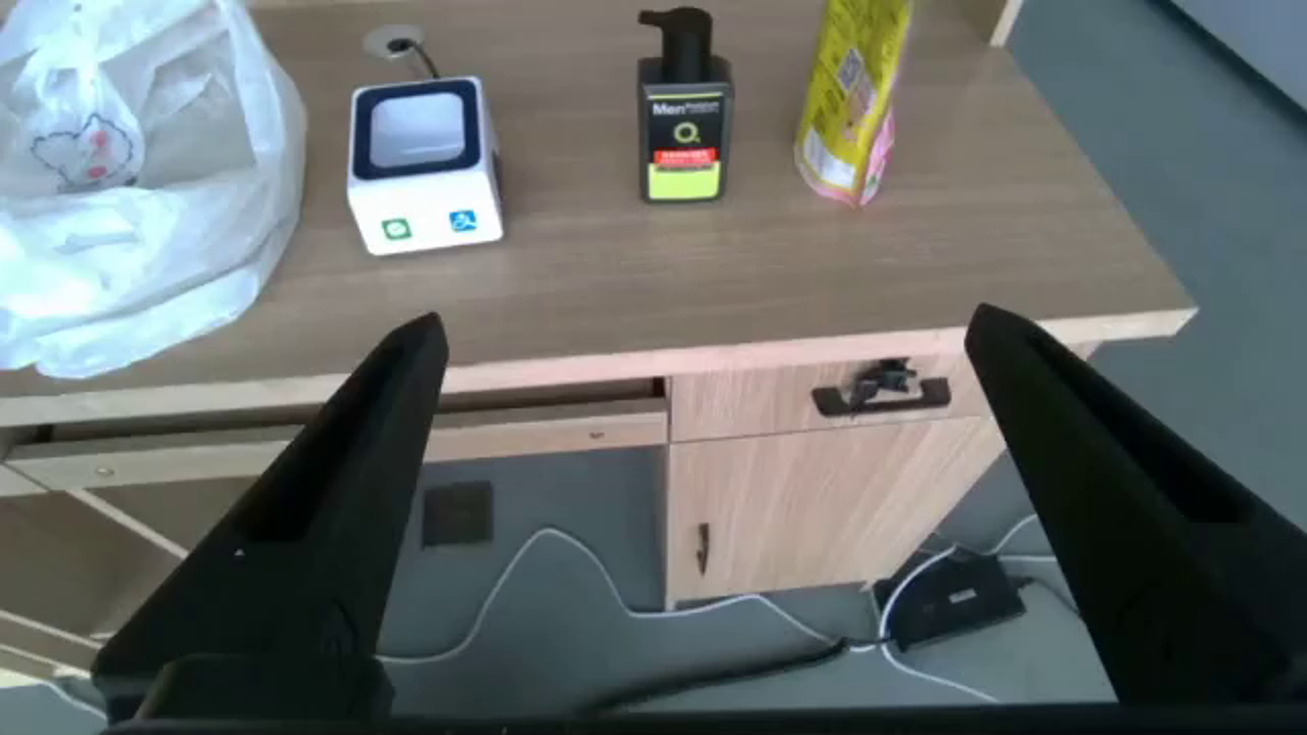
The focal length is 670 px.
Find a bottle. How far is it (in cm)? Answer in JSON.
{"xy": [687, 92], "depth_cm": 43.2}
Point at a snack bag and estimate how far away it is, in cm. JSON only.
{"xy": [846, 125], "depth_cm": 46.5}
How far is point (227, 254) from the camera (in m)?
0.41
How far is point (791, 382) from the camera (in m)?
0.53
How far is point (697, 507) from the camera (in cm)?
75.1
